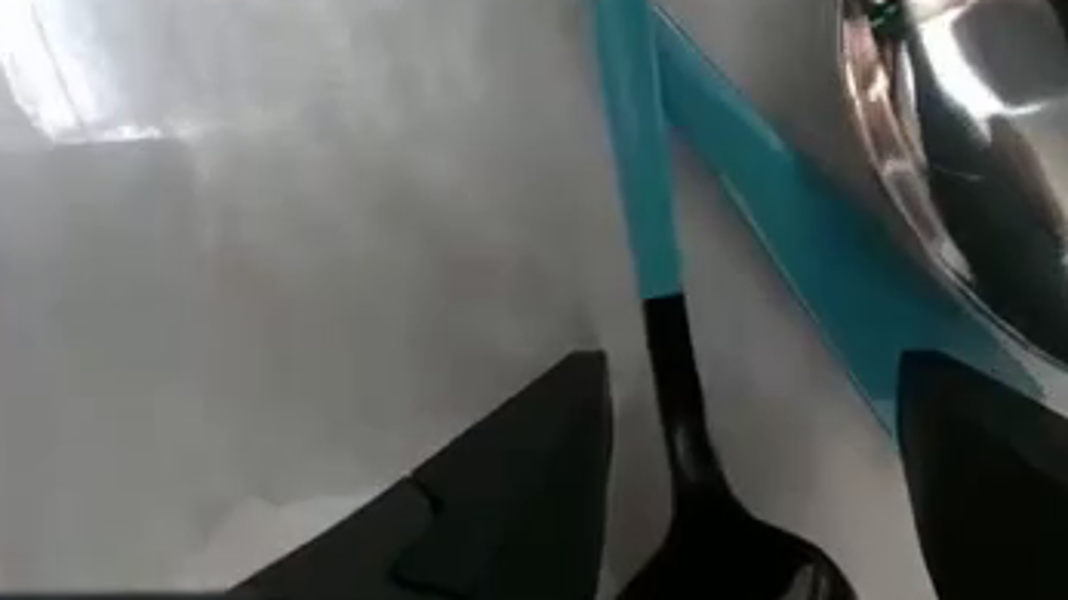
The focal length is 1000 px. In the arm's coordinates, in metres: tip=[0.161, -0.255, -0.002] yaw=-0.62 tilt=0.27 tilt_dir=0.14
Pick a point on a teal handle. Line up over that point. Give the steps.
Teal handle: at (644, 244)
Where the gripper would land: (722, 365)
Gap right in the picture ~ -0.011 m
Gap up in the picture ~ 0.017 m
Picture right, in the arm's axes = (cos(yaw), sin(yaw)) = (cos(-0.62), sin(-0.62)) = (0.814, -0.581)
Picture up, in the arm's axes = (-sin(yaw), cos(yaw)) = (0.581, 0.814)
Move = gap right * picture right + gap up * picture up = -0.011 * (0.814, -0.581) + 0.017 * (0.581, 0.814) = (0.001, 0.020) m
Target = tip + move = (0.161, -0.255) + (0.001, 0.020) = (0.162, -0.235) m
Distance to move = sqrt(0.001**2 + 0.020**2) = 0.02002 m
Lined up to begin with (within 0.02 m)? 0.02002 >= 0.02, so no
